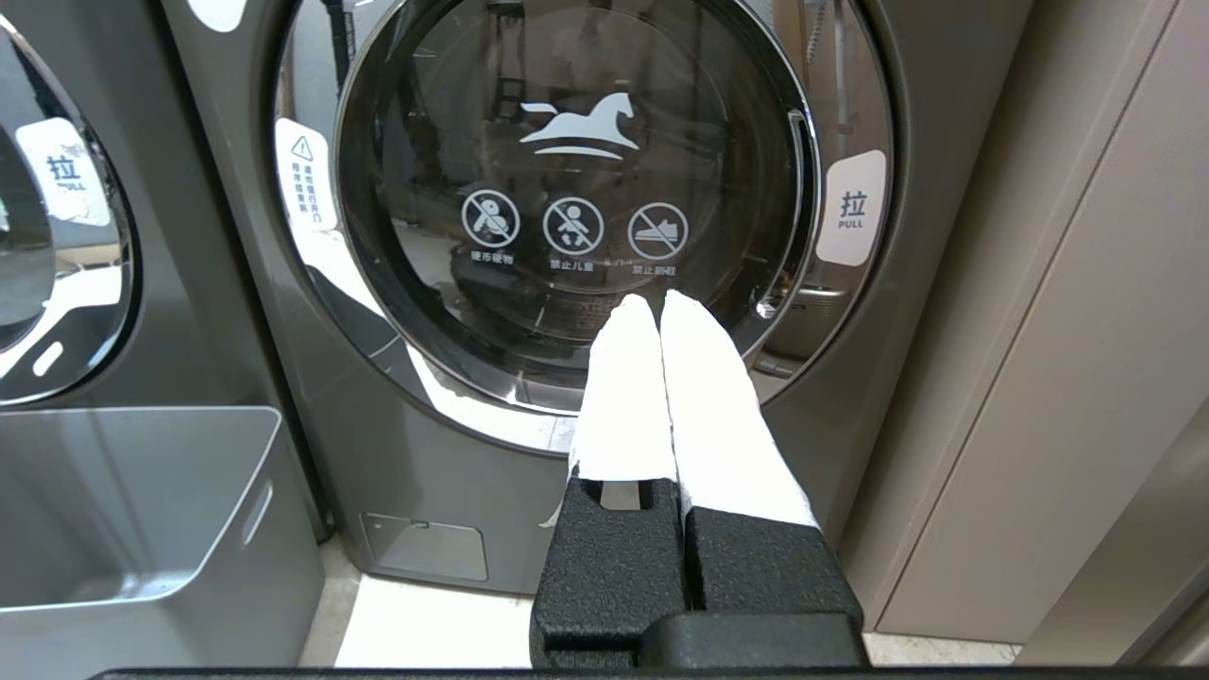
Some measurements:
> How broad is the white pull label at 858,173?
[A] 7.1 centimetres [B] 5.0 centimetres [C] 10.1 centimetres [D] 3.5 centimetres
B
